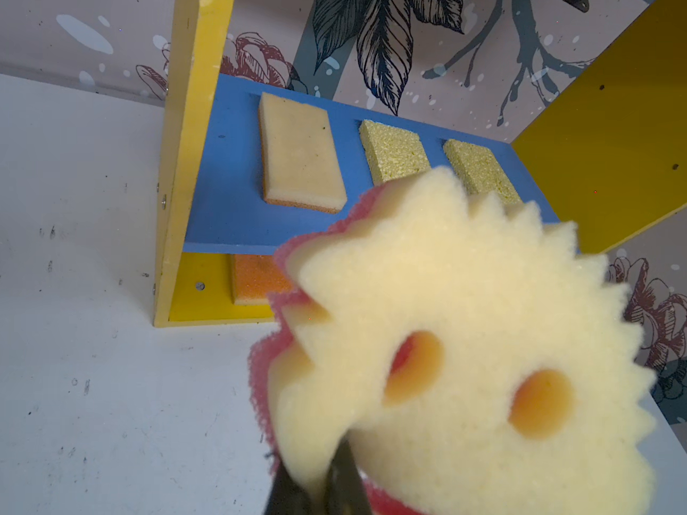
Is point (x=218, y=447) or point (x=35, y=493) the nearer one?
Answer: point (x=35, y=493)
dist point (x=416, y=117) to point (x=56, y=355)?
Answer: about 65.1 cm
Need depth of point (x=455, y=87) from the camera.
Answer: about 66.3 cm
